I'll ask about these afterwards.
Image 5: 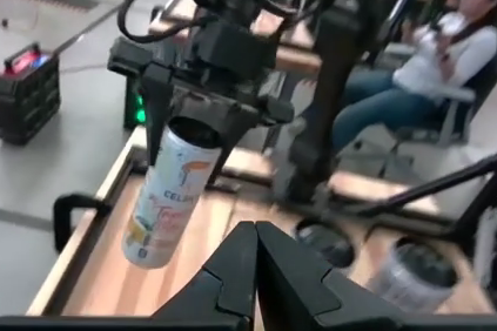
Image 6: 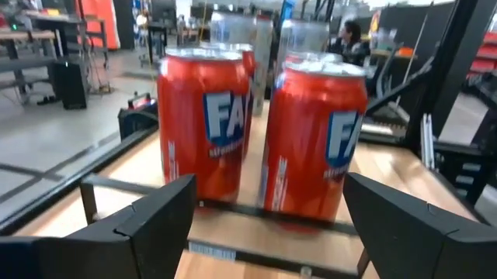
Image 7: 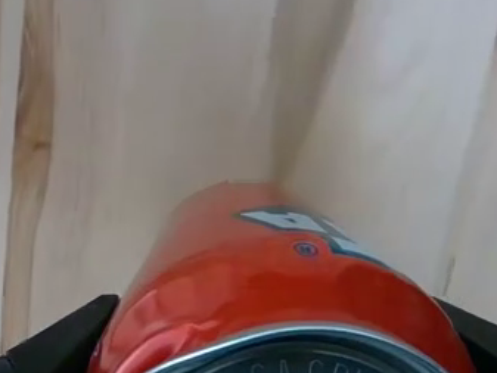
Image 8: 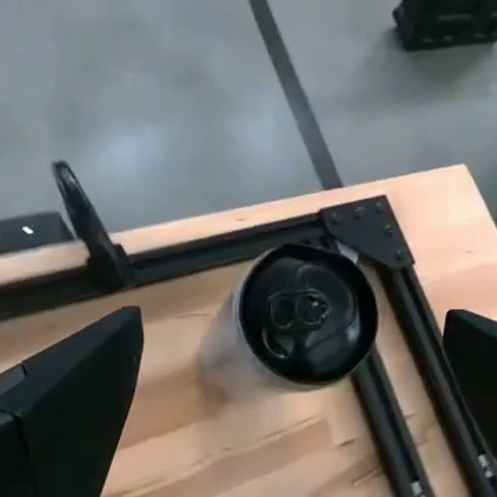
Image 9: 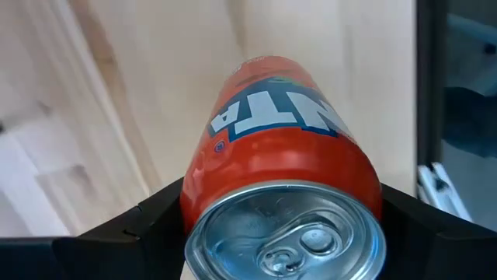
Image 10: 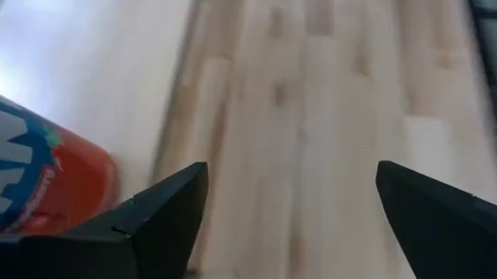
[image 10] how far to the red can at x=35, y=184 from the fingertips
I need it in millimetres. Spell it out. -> one hundred fifteen millimetres
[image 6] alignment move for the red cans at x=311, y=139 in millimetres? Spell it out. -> twenty-eight millimetres to the right; three millimetres up
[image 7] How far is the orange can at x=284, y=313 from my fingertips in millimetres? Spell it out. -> fifty-two millimetres
